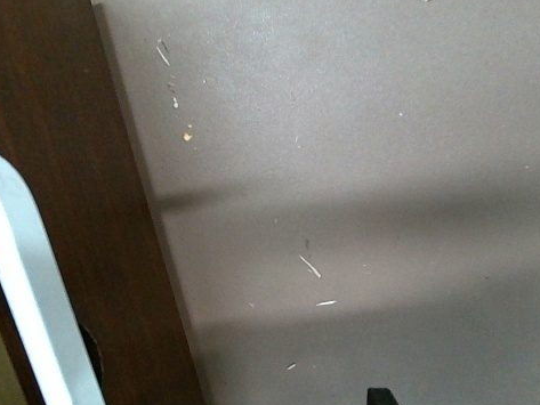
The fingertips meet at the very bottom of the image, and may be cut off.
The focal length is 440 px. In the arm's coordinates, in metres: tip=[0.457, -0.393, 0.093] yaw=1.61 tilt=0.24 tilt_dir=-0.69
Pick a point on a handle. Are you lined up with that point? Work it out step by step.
Handle: at (5, 284)
Going straight down, the gripper lands at: (274, 293)
Gap right in the image ≈ -0.045 m
Gap up in the image ≈ 0.064 m
Image right, in the arm's axes = (cos(yaw), sin(yaw)) = (cos(1.61), sin(1.61)) = (-0.039, 0.999)
Image up, in the arm's axes = (-sin(yaw), cos(yaw)) = (-0.999, -0.039)
Move = gap right * image right + gap up * image up = -0.045 * (-0.039, 0.999) + 0.064 * (-0.999, -0.039) = (-0.062, -0.047) m
Target = tip + move = (0.457, -0.393) + (-0.062, -0.047) = (0.395, -0.440) m
Distance to move = sqrt((-0.062)^2 + (-0.047)^2) = 0.078 m
Lined up (within 0.02 m)? 0.078 >= 0.02, so no
